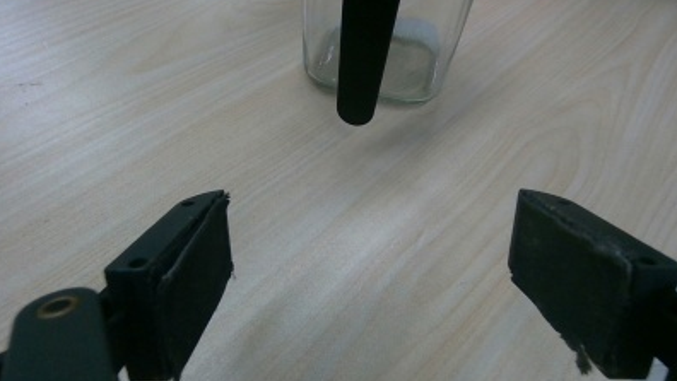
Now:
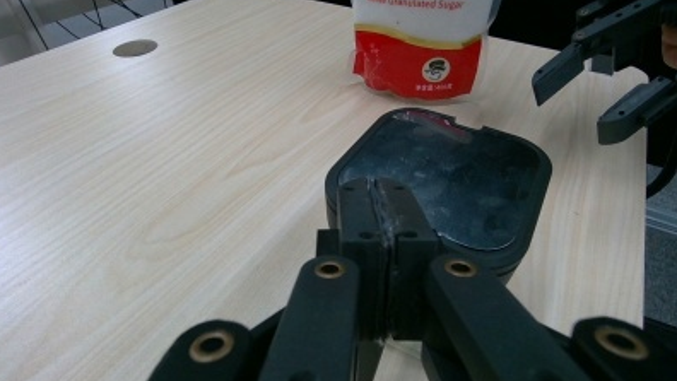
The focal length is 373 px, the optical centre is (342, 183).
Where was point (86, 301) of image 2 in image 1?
[197, 33]
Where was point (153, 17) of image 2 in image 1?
out of view
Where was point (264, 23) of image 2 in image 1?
out of view
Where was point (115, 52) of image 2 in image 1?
out of view
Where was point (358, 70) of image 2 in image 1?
out of view
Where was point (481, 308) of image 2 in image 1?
on the gripper
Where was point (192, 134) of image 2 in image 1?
out of view
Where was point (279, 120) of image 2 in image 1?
out of view
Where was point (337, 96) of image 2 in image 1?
out of view
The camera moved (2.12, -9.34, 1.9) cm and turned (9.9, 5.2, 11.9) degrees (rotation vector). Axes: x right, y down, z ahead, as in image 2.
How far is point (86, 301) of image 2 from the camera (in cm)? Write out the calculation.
Match in image 1: (197, 33)
Lens distortion: small
With the camera's turn undone = (197, 33) rotated by (-9.9, -5.2, -11.9) degrees = (143, 134)
Parallax in y = 134 - 301 = -167 px
Pixels from centre = 134 - 183 = -49 px
Depth = (focal length × move down - pixels from centre × move ahead) / parallax = (373 × (-9.34) - (-49) × 1.9) / (-167) = (-3483.82 - (-93.1)) / (-167) = -3390.72 / (-167) = 20.3 cm
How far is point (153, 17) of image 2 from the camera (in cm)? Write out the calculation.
Match in image 1: out of view, so can't triangulate
Depth ≈ 51.4 cm
